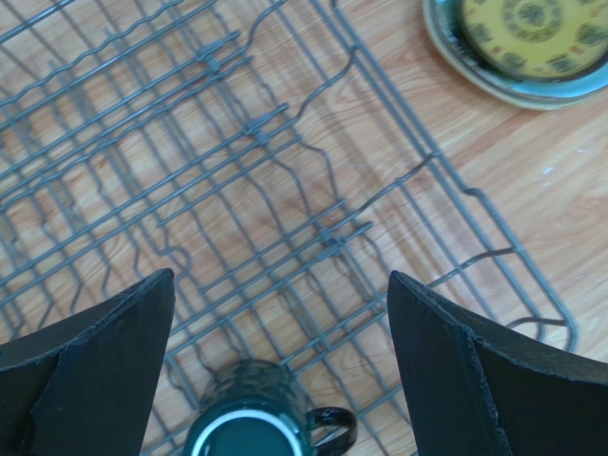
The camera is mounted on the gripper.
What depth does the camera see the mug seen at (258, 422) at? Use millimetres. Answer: 250
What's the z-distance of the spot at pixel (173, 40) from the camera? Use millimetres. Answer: 389
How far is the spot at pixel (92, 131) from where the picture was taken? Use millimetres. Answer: 370
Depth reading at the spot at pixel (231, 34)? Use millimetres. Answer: 390
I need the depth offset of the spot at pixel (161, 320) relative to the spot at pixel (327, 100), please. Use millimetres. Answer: -260
